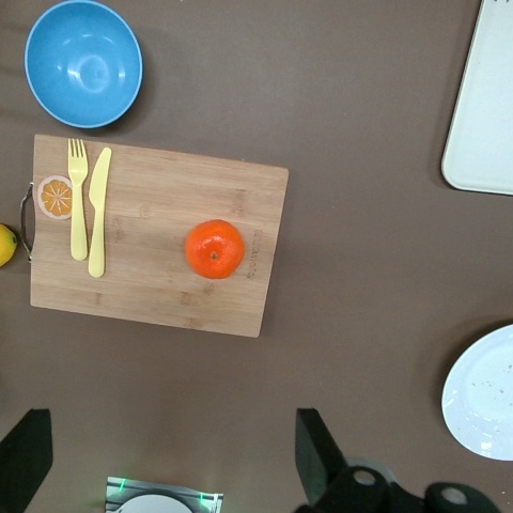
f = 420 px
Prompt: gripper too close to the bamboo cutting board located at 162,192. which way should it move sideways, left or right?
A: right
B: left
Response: A

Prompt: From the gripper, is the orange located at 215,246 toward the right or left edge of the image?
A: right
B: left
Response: A

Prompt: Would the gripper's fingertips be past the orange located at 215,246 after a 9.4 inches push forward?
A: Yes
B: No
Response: B

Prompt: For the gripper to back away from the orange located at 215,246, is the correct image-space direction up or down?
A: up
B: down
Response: B

